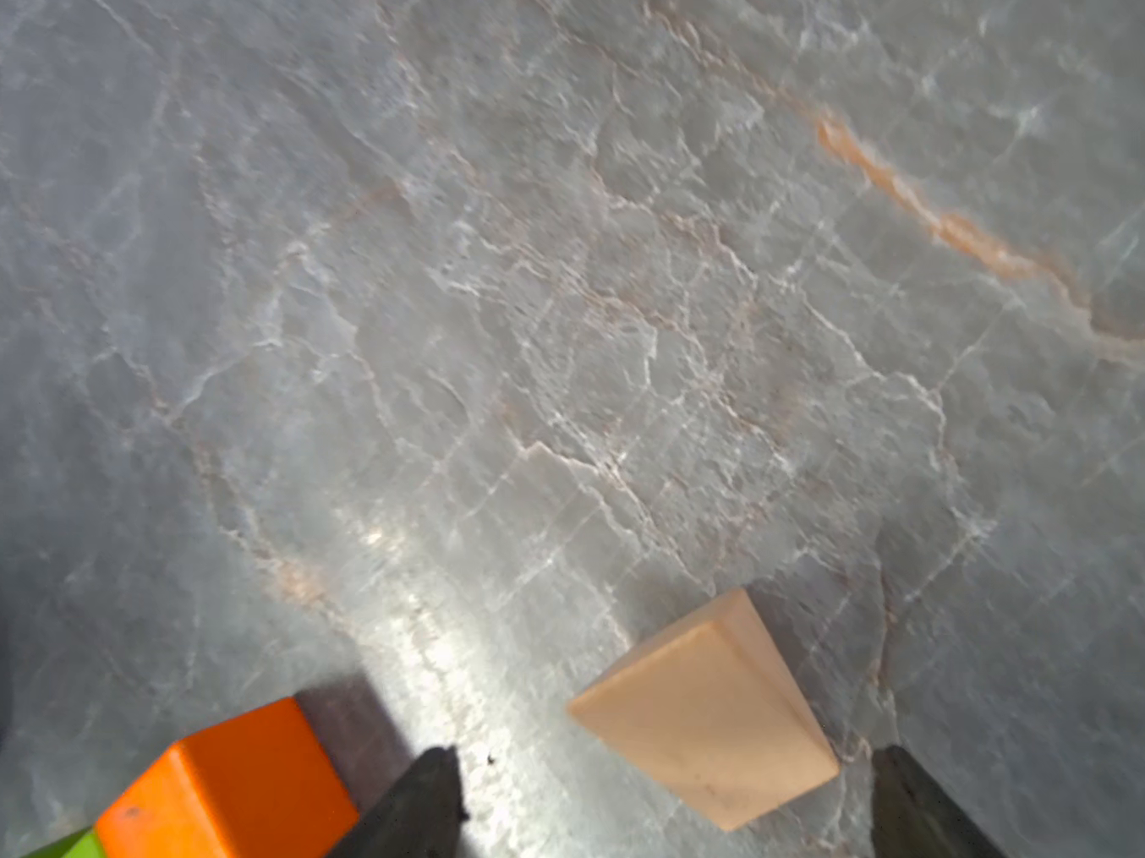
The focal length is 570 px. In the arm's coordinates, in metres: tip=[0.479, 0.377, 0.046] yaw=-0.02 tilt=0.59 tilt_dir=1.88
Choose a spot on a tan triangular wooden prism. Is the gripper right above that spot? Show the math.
Tan triangular wooden prism: at (694, 706)
Spot straight below the gripper: (670, 762)
Gap right in the picture ~ 0.005 m
Gap up in the picture ~ 0.011 m
Picture right, in the arm's axes = (cos(yaw), sin(yaw)) = (cos(-0.02), sin(-0.02)) = (1.000, -0.020)
Picture up, in the arm's axes = (-sin(yaw), cos(yaw)) = (0.020, 1.000)
Move = gap right * picture right + gap up * picture up = 0.005 * (1.000, -0.020) + 0.011 * (0.020, 1.000) = (0.005, 0.011) m
New position = tip + move = (0.479, 0.377) + (0.005, 0.011) = (0.484, 0.388) m
Length of the move = sqrt(0.005**2 + 0.011**2) = 0.012 m
Lined up (within 0.02 m)? 0.012 < 0.02, so yes
